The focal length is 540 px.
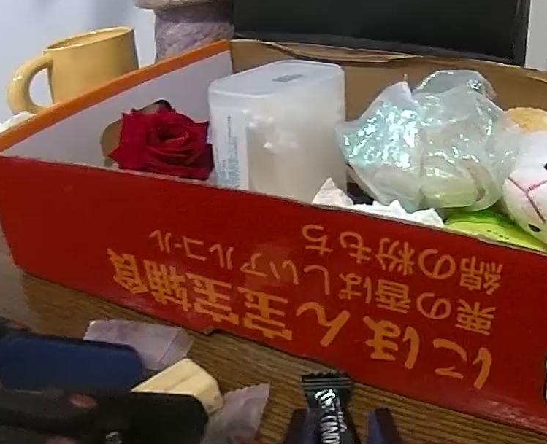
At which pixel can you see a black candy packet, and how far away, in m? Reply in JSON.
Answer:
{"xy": [337, 427], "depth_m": 0.154}

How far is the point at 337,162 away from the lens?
25.9 centimetres

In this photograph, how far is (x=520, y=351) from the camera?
144mm

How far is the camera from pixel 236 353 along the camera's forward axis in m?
0.21

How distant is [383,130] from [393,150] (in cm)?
1.0

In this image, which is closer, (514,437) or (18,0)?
(514,437)

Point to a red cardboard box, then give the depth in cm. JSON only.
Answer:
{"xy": [340, 296], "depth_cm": 16.9}

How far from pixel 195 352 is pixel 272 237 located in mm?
68

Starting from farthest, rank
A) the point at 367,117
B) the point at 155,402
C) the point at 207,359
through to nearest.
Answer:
the point at 367,117 > the point at 207,359 > the point at 155,402

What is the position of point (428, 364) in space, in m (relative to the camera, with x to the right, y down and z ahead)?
(0.049, 0.046, 0.165)

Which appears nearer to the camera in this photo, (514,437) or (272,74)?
(514,437)

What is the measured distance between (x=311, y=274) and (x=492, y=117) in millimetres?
116

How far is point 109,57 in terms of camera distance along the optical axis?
19.80 inches

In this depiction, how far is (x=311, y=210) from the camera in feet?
0.51

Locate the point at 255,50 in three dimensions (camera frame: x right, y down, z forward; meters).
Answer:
(-0.016, -0.132, 0.404)

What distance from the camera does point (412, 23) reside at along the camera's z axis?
41.5cm

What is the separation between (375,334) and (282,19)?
0.38 metres

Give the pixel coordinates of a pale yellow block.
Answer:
(187, 387)

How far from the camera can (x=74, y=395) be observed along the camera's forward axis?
125mm

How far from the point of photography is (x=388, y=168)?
22.7cm
